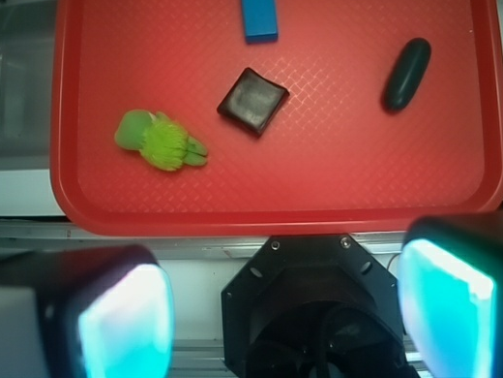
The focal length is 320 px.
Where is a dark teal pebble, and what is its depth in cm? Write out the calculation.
Pixel: (405, 76)
Edges: (390, 111), (423, 39)
Size in the image = √((423 − 390)² + (111 − 39)²) = 79 px
Real size ≈ 7.0 cm
Distance = focal length × real size ÷ size in the image = 320 × 7.0 ÷ 79 = 28.4 cm
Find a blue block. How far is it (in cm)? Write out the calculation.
Pixel: (257, 8)
Edges: (242, 8), (276, 5)
Size in the image = √((276 − 242)² + (8 − 5)²) = 34 px
Real size ≈ 3.0 cm
Distance = focal length × real size ÷ size in the image = 320 × 3.0 ÷ 34 = 28.2 cm
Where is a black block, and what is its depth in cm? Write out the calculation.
Pixel: (252, 101)
Edges: (238, 122), (267, 80)
Size in the image = √((267 − 238)² + (122 − 80)²) = 51 px
Real size ≈ 4.3 cm
Distance = focal length × real size ÷ size in the image = 320 × 4.3 ÷ 51 = 27.0 cm
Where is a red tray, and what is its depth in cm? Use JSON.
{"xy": [283, 196], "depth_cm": 27.8}
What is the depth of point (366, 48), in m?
0.290
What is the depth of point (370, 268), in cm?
25.1
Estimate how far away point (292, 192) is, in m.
0.279
